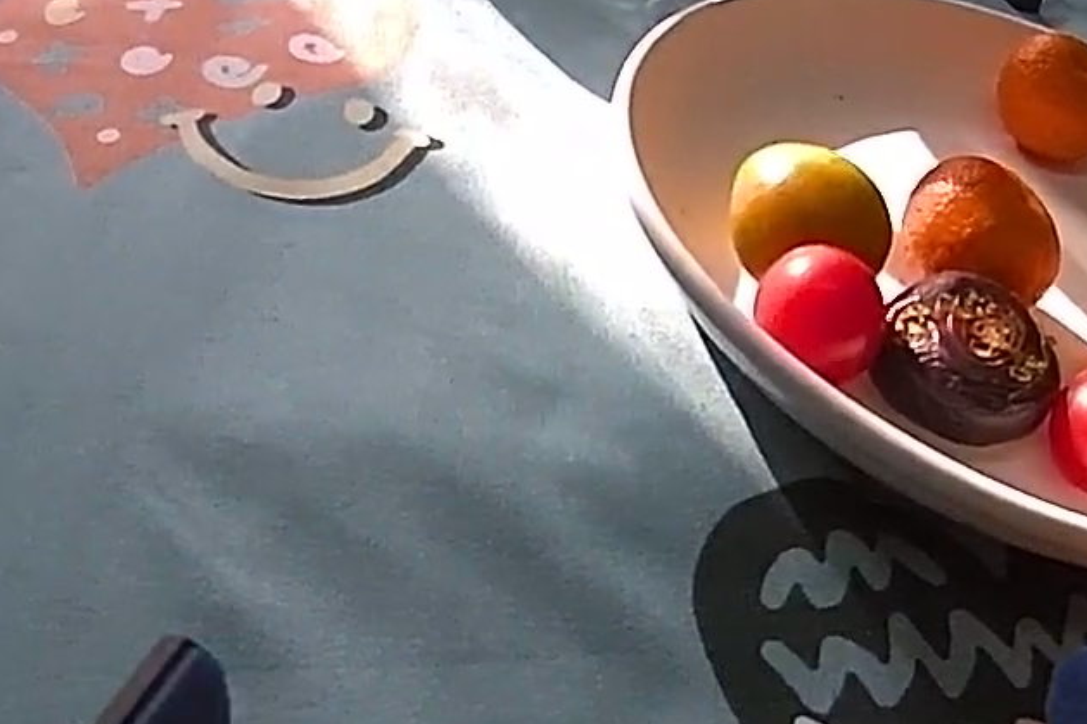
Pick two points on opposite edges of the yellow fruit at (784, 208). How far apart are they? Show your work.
Real size ≈ 3.7 cm
Opposite edges: (730, 213), (881, 200)
Size in the image = √((881 − 730)² + (213 − 200)²) = 152 px
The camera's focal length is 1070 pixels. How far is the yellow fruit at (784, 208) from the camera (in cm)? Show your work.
Distance from the camera = focal length × real size / size in the image = 1070 × 3.7 / 152 = 26.0 cm
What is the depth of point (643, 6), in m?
0.396
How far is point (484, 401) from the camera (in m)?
0.235
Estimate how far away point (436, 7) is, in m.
0.365
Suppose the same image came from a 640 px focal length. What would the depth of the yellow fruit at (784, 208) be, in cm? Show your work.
Distance from the camera = focal length × real size / size in the image = 640 × 3.7 / 152 = 15.6 cm
